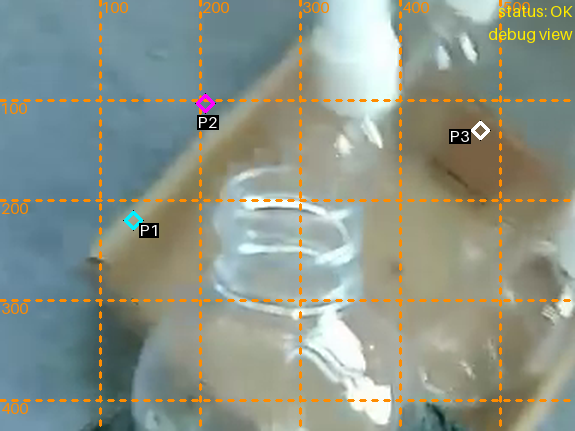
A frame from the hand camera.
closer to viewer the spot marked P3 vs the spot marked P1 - the spot marked P1
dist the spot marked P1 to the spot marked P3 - 15 centimeters
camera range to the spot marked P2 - 34 centimeters
